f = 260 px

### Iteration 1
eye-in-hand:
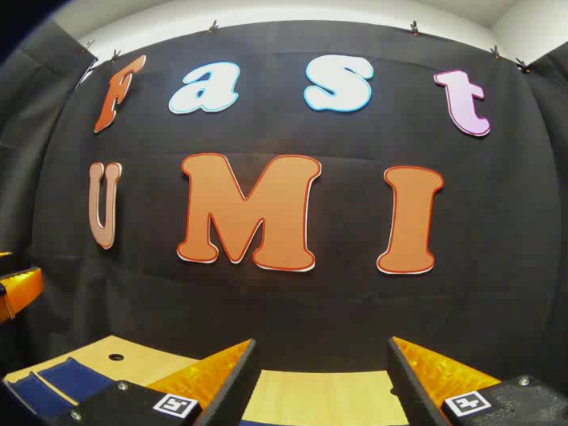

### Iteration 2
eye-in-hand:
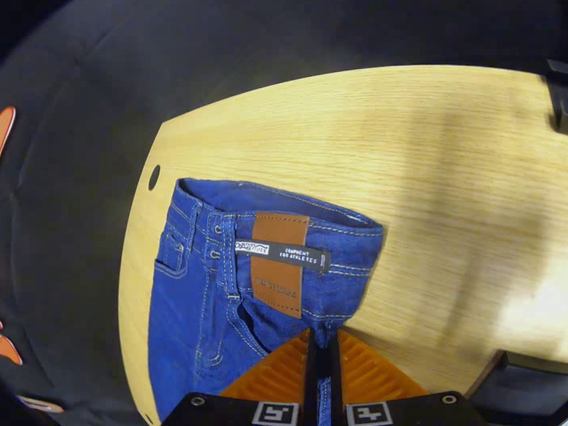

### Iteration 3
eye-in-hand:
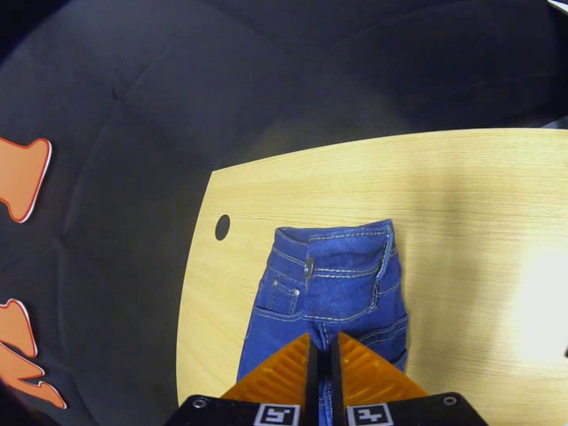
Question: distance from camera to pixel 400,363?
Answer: The depth is 17.4 cm.

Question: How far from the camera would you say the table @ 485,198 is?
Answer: Approximately 18.3 cm.

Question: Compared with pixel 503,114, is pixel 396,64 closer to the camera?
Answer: Yes

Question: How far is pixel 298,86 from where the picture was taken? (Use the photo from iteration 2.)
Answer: It's 23.6 cm away.

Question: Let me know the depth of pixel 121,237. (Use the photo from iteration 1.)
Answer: 71.9 cm or so.

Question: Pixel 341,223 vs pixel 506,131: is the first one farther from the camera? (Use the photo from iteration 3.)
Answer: Yes

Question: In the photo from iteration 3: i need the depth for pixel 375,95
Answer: Approximately 64.4 cm.

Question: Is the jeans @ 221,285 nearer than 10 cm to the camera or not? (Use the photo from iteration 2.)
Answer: No

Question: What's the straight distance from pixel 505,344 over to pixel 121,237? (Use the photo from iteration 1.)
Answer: My estimate is 139.4 cm.

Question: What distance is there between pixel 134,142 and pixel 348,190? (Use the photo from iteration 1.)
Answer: I'd say 70.3 cm.

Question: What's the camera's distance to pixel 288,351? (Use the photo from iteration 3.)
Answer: The depth is 11.3 cm.

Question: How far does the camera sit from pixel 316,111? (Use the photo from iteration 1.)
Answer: Roughly 70.2 cm.

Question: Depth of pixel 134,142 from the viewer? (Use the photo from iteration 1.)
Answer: Looks like 72.5 cm.

